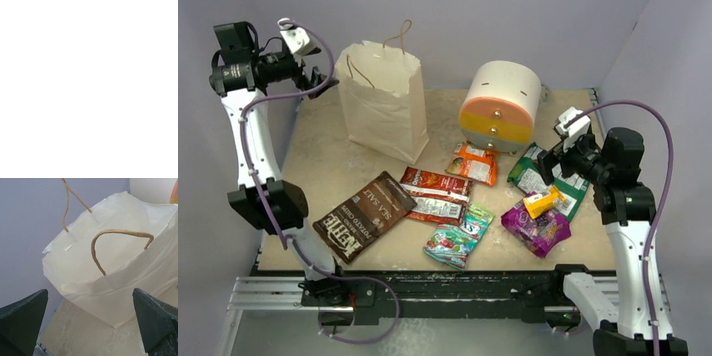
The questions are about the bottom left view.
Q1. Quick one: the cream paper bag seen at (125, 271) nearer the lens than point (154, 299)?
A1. no

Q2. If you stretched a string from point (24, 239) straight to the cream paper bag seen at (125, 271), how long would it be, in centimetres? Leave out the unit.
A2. 31.7

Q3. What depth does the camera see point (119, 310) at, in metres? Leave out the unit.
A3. 0.347

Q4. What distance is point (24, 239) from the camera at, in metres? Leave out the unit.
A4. 0.416

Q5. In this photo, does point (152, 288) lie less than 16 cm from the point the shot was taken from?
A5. no

